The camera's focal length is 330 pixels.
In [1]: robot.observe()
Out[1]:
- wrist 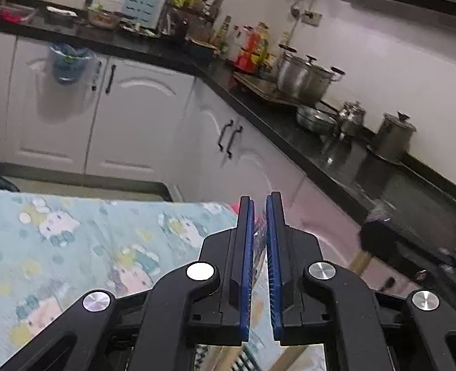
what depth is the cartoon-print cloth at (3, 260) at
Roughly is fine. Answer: About 0.42 metres.
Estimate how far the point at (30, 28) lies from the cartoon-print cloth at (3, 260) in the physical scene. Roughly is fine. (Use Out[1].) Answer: About 1.00 metres.
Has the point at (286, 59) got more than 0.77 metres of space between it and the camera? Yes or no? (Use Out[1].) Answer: Yes.
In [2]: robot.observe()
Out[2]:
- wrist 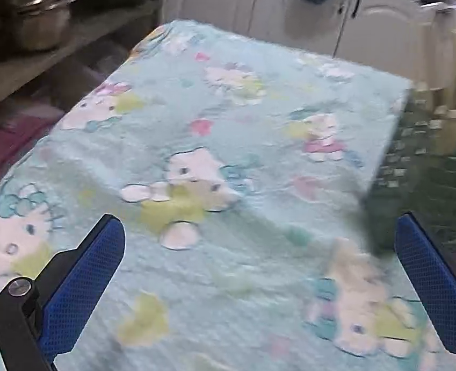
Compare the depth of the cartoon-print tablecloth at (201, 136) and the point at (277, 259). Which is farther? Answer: The cartoon-print tablecloth at (201, 136).
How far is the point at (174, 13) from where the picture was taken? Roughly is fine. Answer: About 1.33 metres.
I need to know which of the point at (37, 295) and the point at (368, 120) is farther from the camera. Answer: The point at (368, 120).
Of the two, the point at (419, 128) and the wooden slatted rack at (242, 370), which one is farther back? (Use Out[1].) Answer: The point at (419, 128).
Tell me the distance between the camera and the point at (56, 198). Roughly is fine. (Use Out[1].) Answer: About 0.59 metres.
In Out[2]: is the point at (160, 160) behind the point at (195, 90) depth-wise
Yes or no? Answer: No.
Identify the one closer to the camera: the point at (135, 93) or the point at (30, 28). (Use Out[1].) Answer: The point at (30, 28).
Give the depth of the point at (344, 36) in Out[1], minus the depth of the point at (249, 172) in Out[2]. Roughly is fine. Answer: 1.08 metres.
